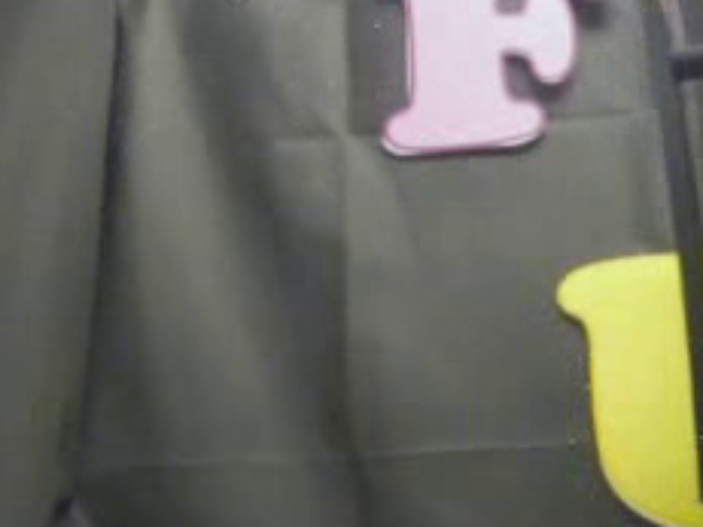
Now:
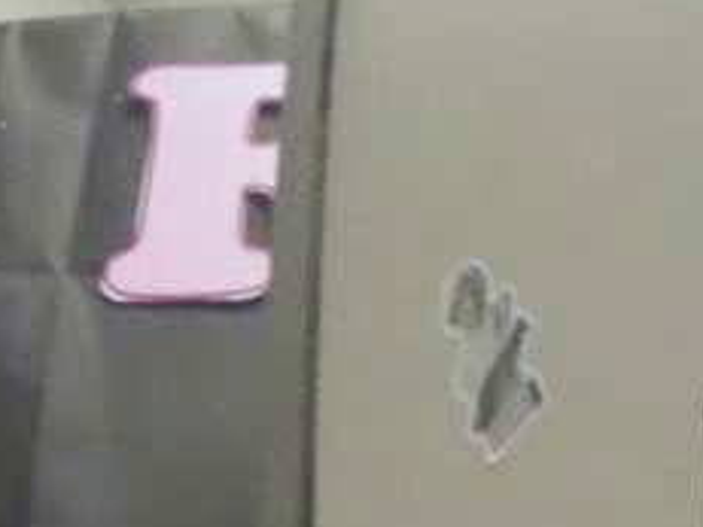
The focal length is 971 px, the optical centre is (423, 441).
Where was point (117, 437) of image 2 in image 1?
[420, 273]
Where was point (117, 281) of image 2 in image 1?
[397, 138]
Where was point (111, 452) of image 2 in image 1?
[421, 287]
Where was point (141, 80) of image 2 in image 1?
out of view
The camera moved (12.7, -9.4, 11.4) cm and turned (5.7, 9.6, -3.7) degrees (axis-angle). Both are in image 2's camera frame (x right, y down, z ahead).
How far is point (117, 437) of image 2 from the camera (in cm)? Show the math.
In image 1: (420, 273)
Lens distortion: too large to triangulate
Depth ≈ 85.1 cm
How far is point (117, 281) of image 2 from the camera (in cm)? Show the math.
In image 1: (397, 138)
Lens distortion: too large to triangulate
Depth ≈ 91.2 cm
